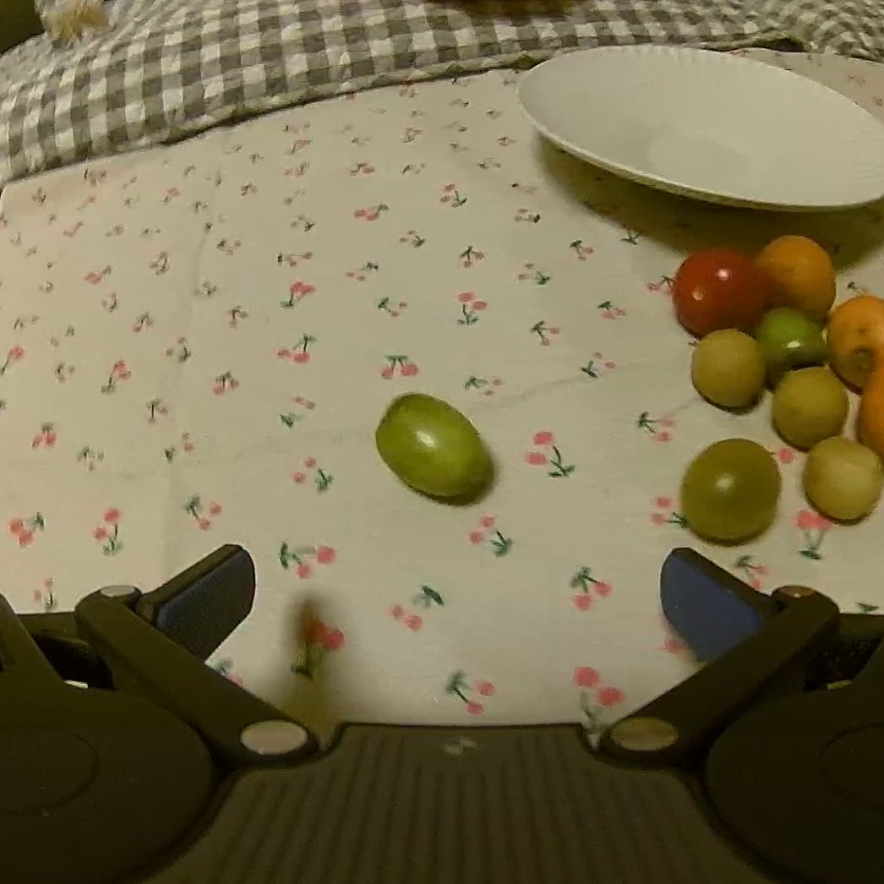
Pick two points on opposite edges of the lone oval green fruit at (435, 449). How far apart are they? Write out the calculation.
True size ≈ 2.7 cm
Edge pixels: (402, 483), (467, 418)
Size in pixels = √((467 - 402)² + (483 - 418)²) = 92 px
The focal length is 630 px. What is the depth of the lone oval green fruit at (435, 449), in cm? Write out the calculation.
Distance = focal length × true size / size in pixels = 630 × 2.7 / 92 = 18.5 cm
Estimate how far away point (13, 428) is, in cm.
22.3
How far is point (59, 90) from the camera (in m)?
0.37
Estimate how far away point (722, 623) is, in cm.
10.9
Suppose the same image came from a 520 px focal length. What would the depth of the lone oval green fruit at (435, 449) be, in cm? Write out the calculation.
Distance = focal length × true size / size in pixels = 520 × 2.7 / 92 = 15.3 cm
